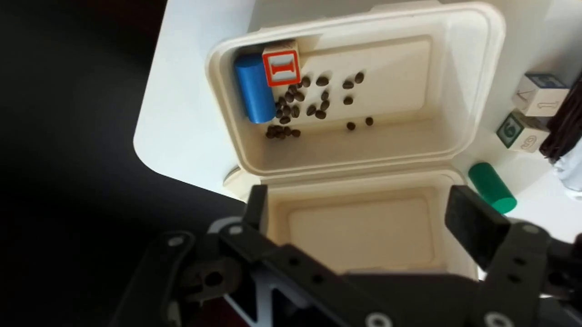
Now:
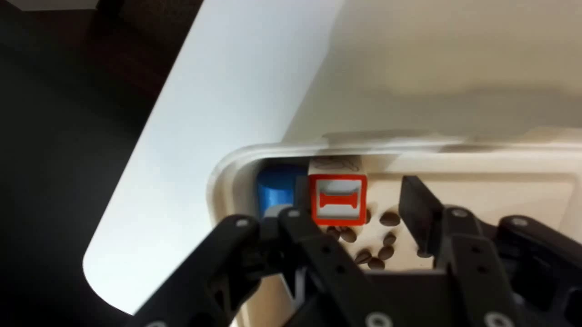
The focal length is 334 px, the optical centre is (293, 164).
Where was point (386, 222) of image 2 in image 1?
[320, 83]
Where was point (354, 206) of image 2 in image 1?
[293, 70]
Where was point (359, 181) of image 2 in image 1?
[292, 54]
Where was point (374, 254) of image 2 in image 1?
[318, 108]
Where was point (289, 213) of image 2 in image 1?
on the gripper
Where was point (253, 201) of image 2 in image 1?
[234, 79]
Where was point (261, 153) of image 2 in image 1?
[232, 43]
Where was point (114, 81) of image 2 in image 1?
[106, 17]
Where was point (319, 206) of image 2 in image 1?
[272, 74]
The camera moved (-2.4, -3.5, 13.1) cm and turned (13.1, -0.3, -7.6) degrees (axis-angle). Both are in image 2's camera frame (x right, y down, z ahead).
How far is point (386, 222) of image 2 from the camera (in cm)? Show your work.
Match in image 1: (320, 83)
Lens distortion: small
With the camera's turn undone = (320, 83) rotated by (-13.1, 0.3, 7.6) degrees = (326, 165)
Parallax in x = 326 - 386 = -60 px
Pixels from centre = 326 - 293 = 33 px
Depth = (focal length × move right - pixels from centre × move ahead) / parallax = (334 × (-2.4) - 33 × 13.1) / (-60) = (-801.6 - 432.3) / (-60) = -1233.9 / (-60) = 20.6 cm
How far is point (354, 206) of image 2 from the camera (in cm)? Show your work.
Match in image 1: (293, 70)
Lens distortion: small
With the camera's turn undone = (293, 70) rotated by (-13.1, 0.3, 7.6) degrees = (302, 149)
Parallax in y = 149 - 206 = -57 px
Pixels from centre = 149 - 164 = -15 px
Depth = (focal length × move down - pixels from centre × move ahead) / parallax = (334 × (-3.5) - (-15) × 13.1) / (-57) = (-1169 - (-196.5)) / (-57) = -972.5 / (-57) = 17.1 cm
